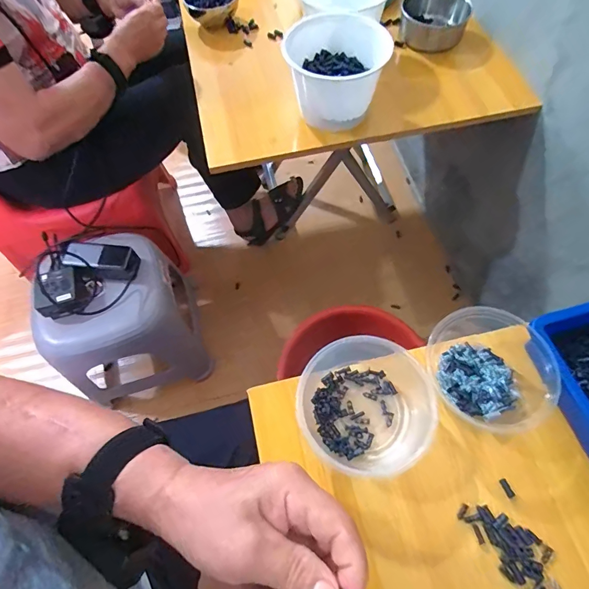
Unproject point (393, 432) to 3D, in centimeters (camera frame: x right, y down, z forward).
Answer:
(11.2, 15.7, 44.6)

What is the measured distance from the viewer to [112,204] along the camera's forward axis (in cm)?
90.4

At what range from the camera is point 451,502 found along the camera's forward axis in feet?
1.372

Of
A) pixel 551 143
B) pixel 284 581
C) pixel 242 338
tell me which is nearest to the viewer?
pixel 284 581

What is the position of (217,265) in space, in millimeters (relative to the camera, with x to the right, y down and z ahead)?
(-230, -85, 1180)

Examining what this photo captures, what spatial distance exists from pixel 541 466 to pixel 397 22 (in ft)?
2.837

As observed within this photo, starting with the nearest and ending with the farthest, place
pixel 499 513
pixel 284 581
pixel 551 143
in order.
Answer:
pixel 284 581
pixel 499 513
pixel 551 143

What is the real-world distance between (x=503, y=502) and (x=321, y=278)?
786 millimetres

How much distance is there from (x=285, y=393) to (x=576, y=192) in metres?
0.608

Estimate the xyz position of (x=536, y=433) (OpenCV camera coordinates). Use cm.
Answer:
(27.0, 15.5, 43.9)

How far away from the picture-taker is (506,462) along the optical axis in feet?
1.419

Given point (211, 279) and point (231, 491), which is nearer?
point (231, 491)

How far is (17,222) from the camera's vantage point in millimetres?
900

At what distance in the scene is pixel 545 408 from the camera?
1.320 feet

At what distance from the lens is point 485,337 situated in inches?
19.76

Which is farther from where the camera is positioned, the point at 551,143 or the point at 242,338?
the point at 242,338

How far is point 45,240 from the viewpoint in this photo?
905 millimetres

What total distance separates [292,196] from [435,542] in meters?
0.891

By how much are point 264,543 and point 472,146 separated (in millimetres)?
1125

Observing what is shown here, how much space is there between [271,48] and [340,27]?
0.723ft

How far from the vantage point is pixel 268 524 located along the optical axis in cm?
22.7

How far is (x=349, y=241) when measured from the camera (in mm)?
1174

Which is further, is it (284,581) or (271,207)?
(271,207)
